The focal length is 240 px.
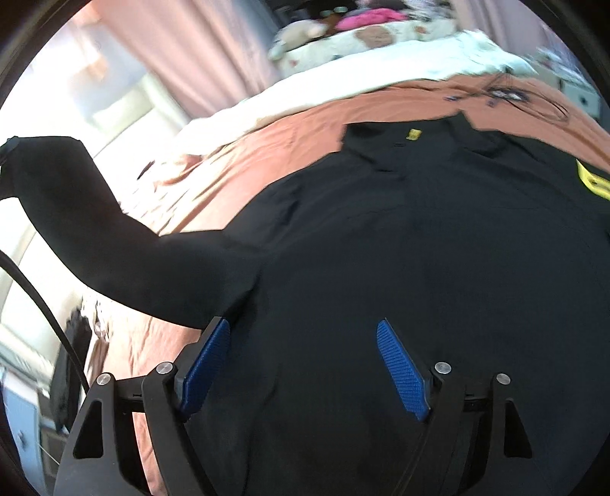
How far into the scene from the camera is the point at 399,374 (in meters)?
0.082

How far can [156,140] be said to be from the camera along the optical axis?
1.015 m

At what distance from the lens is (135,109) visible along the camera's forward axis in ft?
2.937

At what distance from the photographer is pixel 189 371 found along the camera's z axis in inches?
2.61

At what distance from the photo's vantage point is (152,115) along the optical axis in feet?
3.273

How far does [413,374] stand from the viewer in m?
0.069

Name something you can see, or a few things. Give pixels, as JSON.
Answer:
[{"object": "collar", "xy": [414, 134]}]

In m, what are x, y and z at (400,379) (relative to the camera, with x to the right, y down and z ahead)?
(0.040, 0.049, 0.080)

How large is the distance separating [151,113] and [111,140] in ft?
1.111

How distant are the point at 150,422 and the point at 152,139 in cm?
140.2

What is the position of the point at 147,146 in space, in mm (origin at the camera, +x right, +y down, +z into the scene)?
(-809, -586, 968)

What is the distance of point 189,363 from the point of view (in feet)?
0.231

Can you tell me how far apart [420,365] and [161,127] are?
59.45 inches

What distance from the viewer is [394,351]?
0.302 feet

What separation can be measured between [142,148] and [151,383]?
1.324 meters
